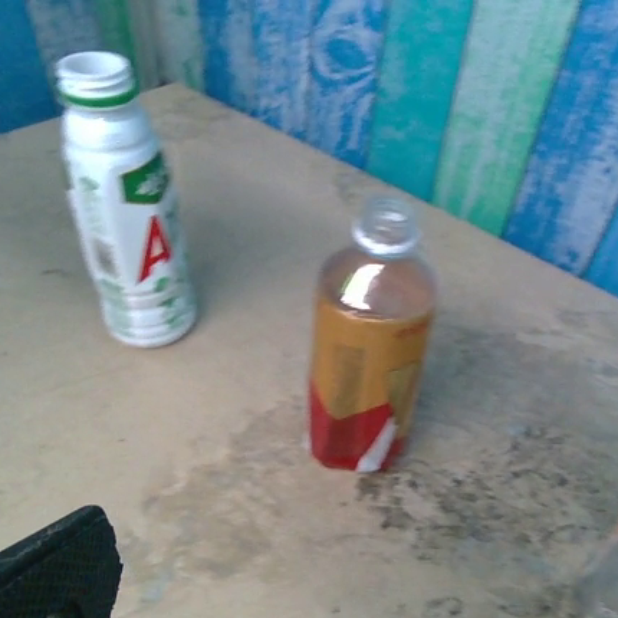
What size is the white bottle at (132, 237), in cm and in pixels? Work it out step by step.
Real size ≈ 20.0 cm
Edges: (85, 52), (161, 346)
Apparent size = √((161 - 85)² + (346 - 52)²) = 304 px
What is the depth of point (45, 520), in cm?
32.8
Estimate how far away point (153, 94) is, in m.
0.74
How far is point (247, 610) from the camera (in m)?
0.31
